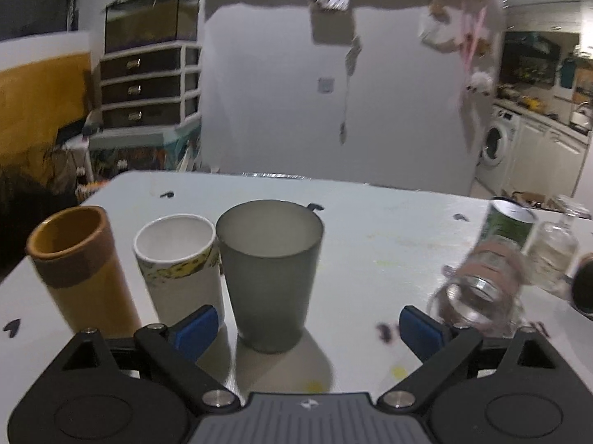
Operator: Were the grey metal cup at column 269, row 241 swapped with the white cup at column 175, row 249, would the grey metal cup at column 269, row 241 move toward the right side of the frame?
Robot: no
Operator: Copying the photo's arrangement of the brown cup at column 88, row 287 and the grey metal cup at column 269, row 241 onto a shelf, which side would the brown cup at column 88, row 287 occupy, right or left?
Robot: left
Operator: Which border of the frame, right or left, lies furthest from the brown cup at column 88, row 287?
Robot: right
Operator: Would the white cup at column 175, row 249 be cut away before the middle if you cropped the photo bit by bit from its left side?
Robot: yes
